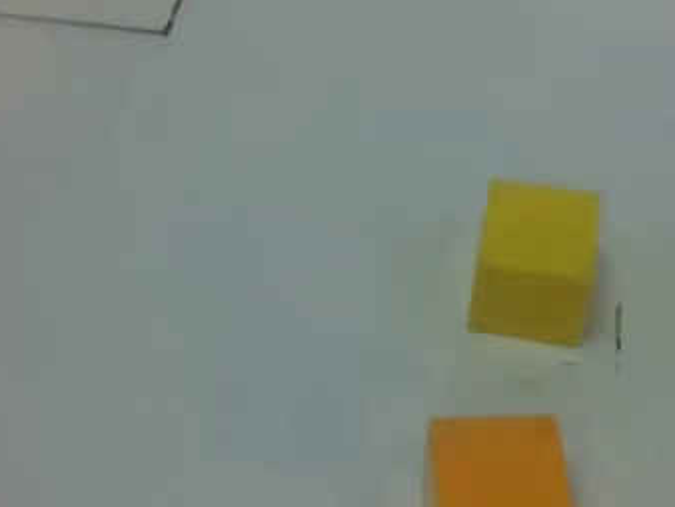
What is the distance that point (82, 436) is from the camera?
411mm

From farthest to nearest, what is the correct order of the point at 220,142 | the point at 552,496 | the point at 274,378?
the point at 220,142
the point at 274,378
the point at 552,496

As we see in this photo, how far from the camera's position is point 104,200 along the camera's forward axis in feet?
1.582

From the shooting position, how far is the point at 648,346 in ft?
1.442

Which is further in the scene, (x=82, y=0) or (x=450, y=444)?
(x=82, y=0)

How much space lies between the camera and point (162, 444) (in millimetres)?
409

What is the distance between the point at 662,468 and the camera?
406 mm

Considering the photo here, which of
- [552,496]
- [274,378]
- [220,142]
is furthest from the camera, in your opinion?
[220,142]

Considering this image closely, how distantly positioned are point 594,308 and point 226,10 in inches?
8.81

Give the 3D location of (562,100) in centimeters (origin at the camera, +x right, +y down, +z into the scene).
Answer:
(9.7, -6.6, 52.4)

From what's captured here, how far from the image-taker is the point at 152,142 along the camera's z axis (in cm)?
50.3

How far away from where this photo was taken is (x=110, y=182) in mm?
489

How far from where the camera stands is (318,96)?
1.718 feet

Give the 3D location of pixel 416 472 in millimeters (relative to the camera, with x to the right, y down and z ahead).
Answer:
(26, 73, 404)

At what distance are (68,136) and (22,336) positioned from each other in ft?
0.336

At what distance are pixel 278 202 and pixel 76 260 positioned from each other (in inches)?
3.19

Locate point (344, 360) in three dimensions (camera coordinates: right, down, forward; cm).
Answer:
(0.2, 3.8, 43.3)

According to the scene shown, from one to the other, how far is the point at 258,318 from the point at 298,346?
0.020m

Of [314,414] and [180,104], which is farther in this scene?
[180,104]

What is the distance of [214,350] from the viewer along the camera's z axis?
435 mm

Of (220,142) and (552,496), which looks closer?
(552,496)

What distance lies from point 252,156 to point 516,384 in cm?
14.8

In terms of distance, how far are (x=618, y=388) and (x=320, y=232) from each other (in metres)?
0.128
